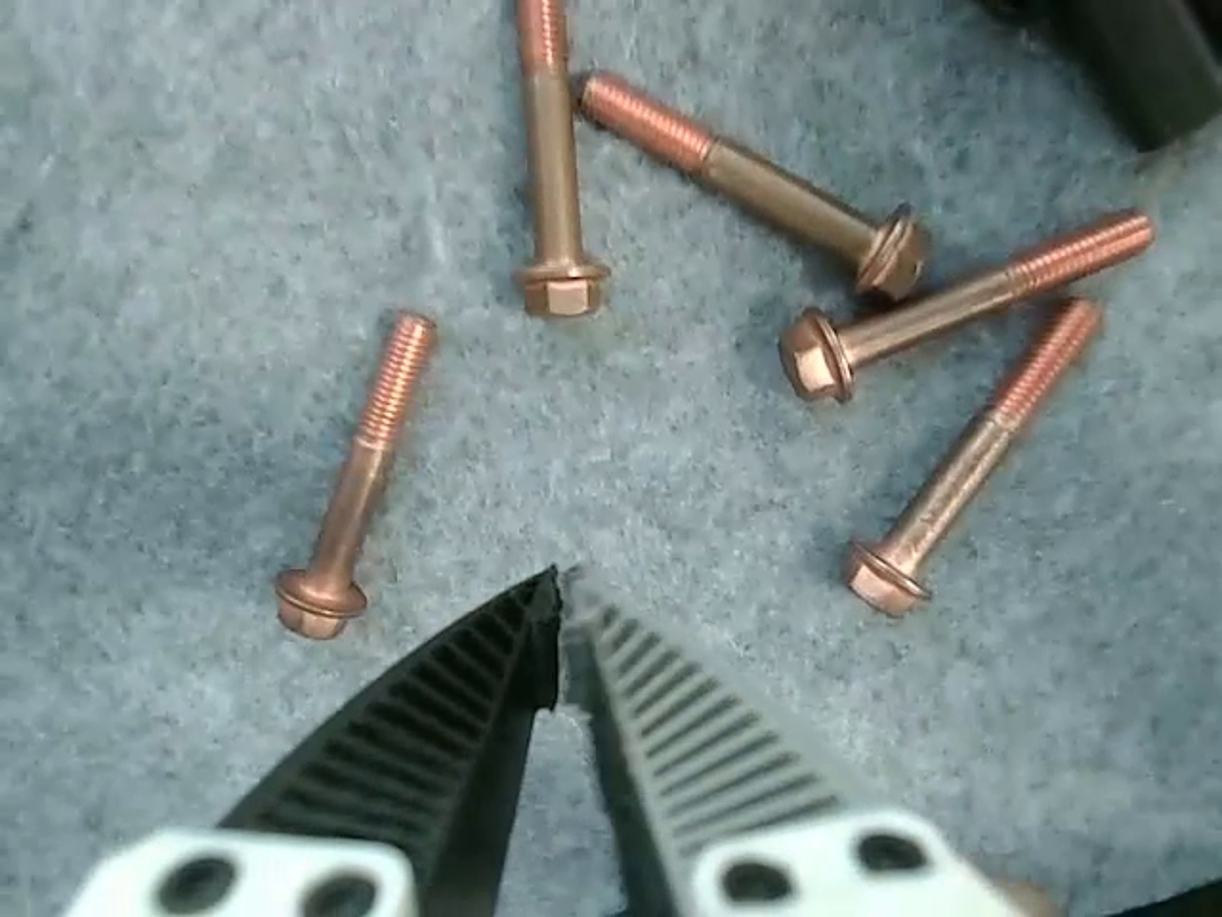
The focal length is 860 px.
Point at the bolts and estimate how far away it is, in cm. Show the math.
Position in the image: (359, 476)
Edges: (302, 636), (437, 334)
Size in the image = √((437 − 302)² + (636 − 334)²) = 331 px
Physical size ≈ 7.1 cm
Depth = focal length × physical size / size in the image = 860 × 7.1 / 331 = 18.4 cm
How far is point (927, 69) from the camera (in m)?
0.166
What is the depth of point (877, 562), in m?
0.174
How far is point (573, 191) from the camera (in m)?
0.168
